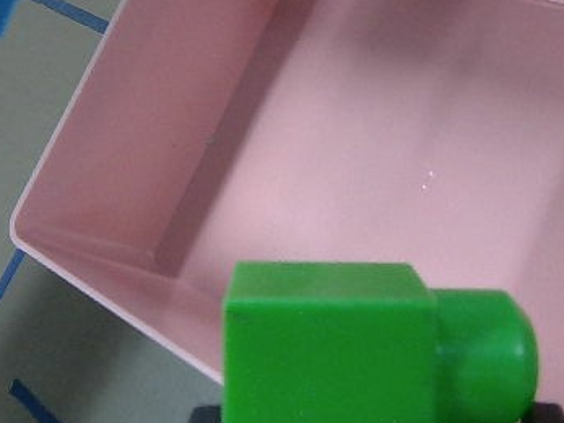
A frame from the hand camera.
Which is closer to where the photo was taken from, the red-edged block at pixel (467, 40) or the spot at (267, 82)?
No red-edged block in view.
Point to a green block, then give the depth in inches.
(340, 405), 5.2 in
